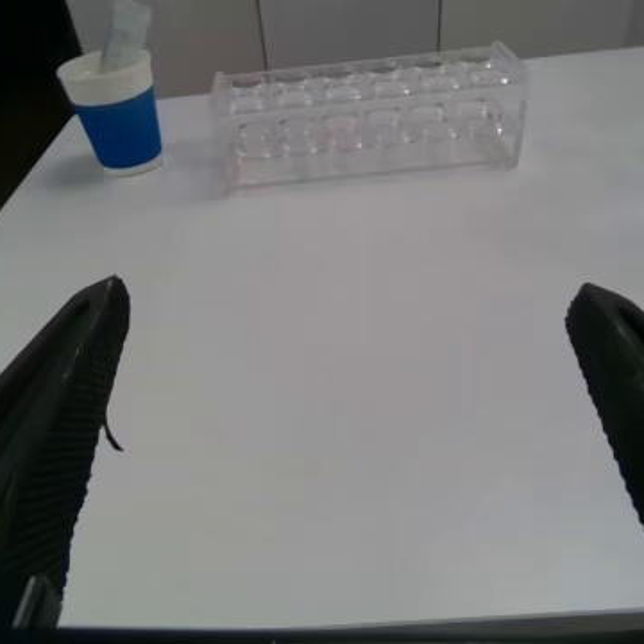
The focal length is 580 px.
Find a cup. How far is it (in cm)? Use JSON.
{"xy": [111, 97], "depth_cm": 46.9}
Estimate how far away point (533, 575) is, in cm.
22.1
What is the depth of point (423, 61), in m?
0.471
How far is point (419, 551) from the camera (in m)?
0.232
